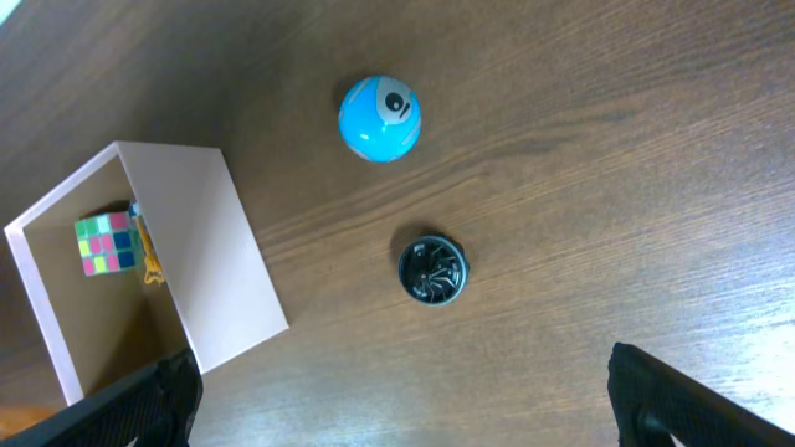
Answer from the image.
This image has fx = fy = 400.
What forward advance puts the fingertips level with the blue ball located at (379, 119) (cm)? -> ~20.1 cm
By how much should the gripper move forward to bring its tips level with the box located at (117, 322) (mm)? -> ~268 mm
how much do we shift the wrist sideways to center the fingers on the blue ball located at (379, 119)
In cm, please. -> Left 1.1 cm
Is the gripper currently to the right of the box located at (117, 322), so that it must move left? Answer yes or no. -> Yes
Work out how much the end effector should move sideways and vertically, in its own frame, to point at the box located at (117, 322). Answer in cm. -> Left 29.6 cm and down 20.2 cm
